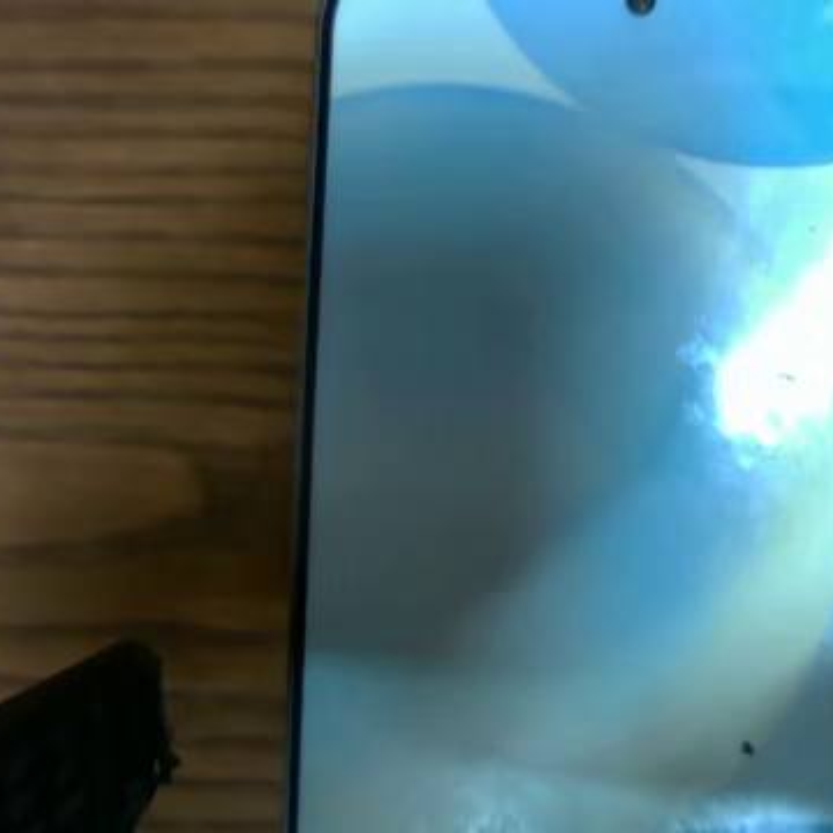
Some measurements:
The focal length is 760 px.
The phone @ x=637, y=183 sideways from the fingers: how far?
right by 1.3 centimetres
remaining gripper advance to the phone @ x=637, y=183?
1.9 centimetres
